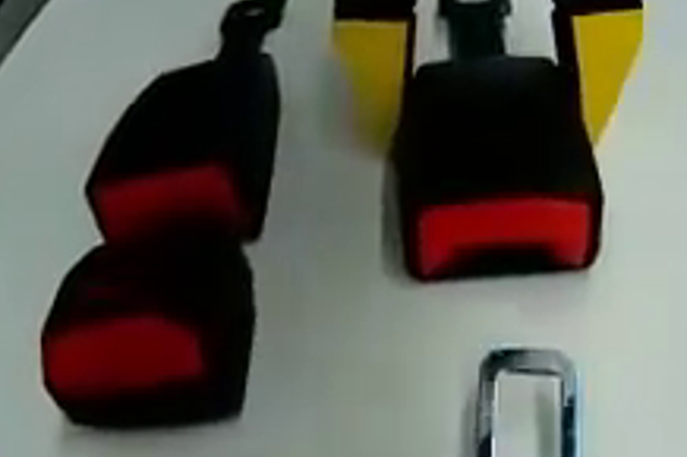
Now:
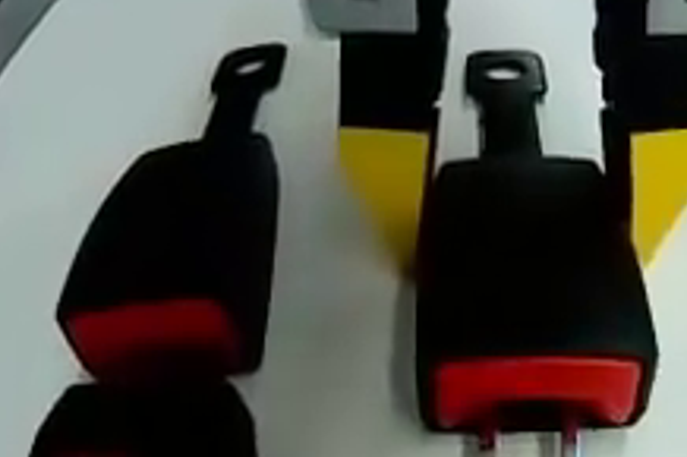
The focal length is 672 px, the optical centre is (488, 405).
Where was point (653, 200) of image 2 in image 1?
[597, 75]
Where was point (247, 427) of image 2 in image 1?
[246, 276]
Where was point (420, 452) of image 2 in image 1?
[401, 299]
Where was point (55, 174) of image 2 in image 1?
[76, 108]
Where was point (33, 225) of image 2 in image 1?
[56, 148]
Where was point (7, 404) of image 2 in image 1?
[30, 290]
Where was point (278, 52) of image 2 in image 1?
out of view
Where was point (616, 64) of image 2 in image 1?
out of view
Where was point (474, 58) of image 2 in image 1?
out of view
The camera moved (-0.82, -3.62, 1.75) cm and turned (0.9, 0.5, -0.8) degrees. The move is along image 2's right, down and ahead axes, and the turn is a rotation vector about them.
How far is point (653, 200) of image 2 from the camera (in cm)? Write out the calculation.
Same point in image 1: (597, 75)
Lens distortion: too large to triangulate
Depth by eye ≈ 14.7 cm
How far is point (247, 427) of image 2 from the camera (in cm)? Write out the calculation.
Same point in image 1: (246, 276)
Lens distortion: too large to triangulate
Depth by eye ≈ 14.2 cm
